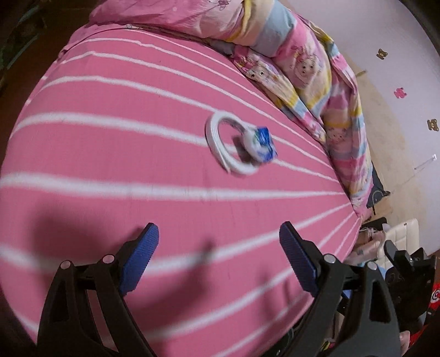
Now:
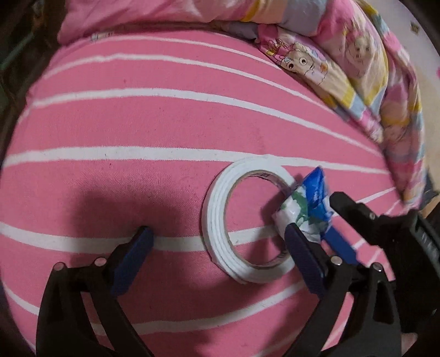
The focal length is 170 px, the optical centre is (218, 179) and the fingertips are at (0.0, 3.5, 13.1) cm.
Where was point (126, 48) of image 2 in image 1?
[155, 42]
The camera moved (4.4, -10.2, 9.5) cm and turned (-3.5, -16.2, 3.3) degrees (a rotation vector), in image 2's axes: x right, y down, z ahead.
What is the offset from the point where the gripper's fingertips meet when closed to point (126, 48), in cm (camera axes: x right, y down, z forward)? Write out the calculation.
Same point in image 1: (155, 42)
Lens distortion: noticeable, but triangulation still works here
Without the rotation = (155, 42) rotated by (3.5, 16.2, -3.3) degrees = (196, 37)
Disparity in x = 196 - 126 = 70 px
Pixels from centre = 196 - 218 = -22 px
Depth = (focal length · move right - pixels from centre · move ahead) / disparity = (170 · 4.4 - (-22) · 9.5) / 70 = (748 - (-209)) / 70 = 957 / 70 = 13.7 cm
Right of the camera ≈ -11.3 cm
Down from the camera ≈ -16.1 cm
From the fingertips = (right, down, depth) - fingertips = (-11.3, -16.1, 13.7) - (0.0, 3.5, 13.1) = (-11.3, -19.6, 0.6) cm
Between the fingers? no
